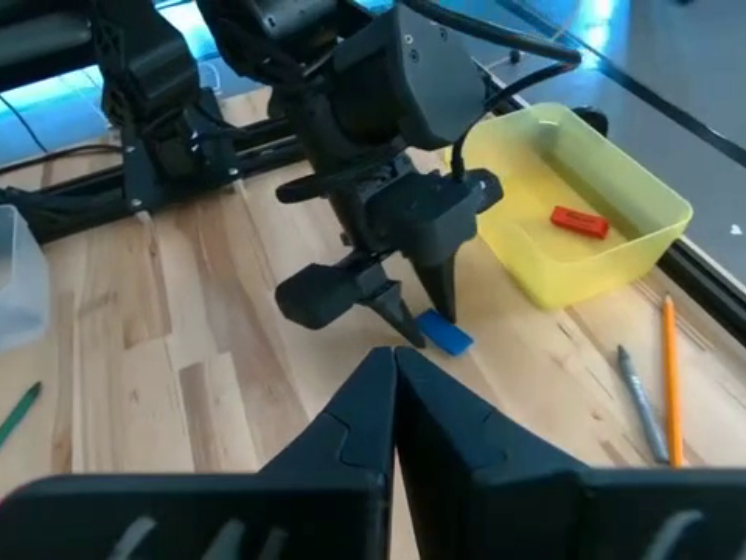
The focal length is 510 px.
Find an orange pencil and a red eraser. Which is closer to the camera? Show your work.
Orange pencil: at (670, 374), depth ≈ 36.4 cm
Red eraser: at (582, 221), depth ≈ 46.1 cm
Comparison: 36.4 < 46.1
Answer: orange pencil
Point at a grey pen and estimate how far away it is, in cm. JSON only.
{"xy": [639, 399], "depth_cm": 35.5}
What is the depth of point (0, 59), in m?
0.73
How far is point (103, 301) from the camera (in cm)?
47.9
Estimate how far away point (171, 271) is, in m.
0.49
